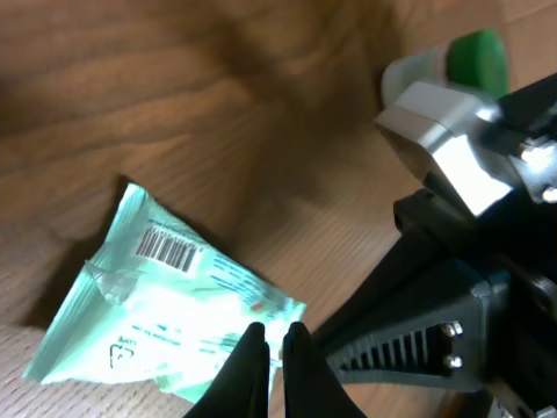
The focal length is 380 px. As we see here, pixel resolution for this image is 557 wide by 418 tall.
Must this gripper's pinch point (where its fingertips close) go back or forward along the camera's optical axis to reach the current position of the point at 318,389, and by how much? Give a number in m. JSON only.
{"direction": "back", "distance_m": 0.033}

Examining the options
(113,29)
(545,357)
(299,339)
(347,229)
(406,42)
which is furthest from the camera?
(406,42)

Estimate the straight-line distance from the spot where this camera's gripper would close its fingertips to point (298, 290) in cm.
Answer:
16.1

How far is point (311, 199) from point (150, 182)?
0.120 metres

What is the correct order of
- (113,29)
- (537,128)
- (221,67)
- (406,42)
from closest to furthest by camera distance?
(537,128) < (113,29) < (221,67) < (406,42)

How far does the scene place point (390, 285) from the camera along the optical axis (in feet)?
0.535

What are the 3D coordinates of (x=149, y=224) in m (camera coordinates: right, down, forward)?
(-0.056, 0.007, 0.163)

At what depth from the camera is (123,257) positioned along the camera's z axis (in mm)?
153

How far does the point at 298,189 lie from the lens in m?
0.261

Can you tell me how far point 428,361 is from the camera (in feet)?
0.538

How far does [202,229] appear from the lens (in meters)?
0.207

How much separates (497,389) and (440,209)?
8.2cm

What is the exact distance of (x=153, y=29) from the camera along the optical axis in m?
0.194

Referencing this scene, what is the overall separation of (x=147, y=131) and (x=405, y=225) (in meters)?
0.139

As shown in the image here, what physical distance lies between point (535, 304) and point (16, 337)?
0.200 m

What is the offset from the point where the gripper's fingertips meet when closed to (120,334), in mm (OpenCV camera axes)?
(-57, 13, 44)

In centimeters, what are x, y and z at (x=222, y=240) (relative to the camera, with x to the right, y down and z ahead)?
(-3.2, 1.8, 21.5)

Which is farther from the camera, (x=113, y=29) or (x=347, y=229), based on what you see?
(x=347, y=229)

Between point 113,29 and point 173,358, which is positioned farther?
point 113,29

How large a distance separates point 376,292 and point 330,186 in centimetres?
13.2

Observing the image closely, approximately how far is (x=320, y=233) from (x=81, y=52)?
18.3cm

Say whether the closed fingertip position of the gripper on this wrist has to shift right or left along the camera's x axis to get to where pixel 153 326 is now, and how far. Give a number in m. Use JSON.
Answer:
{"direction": "left", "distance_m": 0.046}

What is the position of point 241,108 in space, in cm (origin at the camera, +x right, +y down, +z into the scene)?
(-2.2, -6.1, 23.1)

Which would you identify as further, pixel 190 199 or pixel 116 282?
pixel 190 199

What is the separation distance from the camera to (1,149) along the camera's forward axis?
0.146m

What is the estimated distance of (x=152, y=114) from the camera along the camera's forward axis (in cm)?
19.1

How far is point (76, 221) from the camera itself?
0.163 metres
